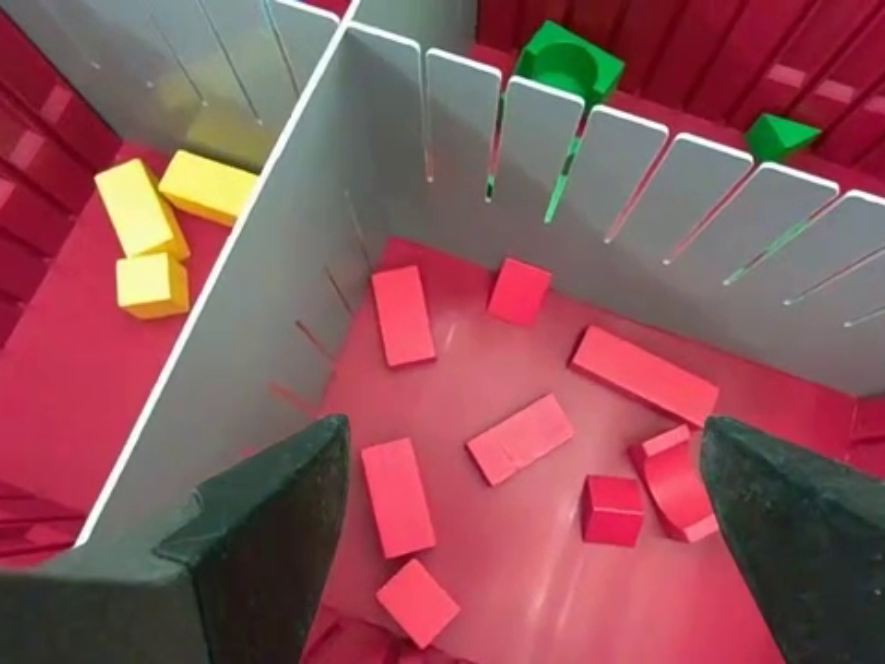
To line up with the misplaced red block at [613, 360], should the gripper head left or head right?
Answer:
Right
The green block at [565, 61] won't move. To reach it, does the misplaced red block at [613, 360] go up or down in the image?
Answer:
Up
Is the green block at [565, 61] over to the left of my hand?
Answer:
No
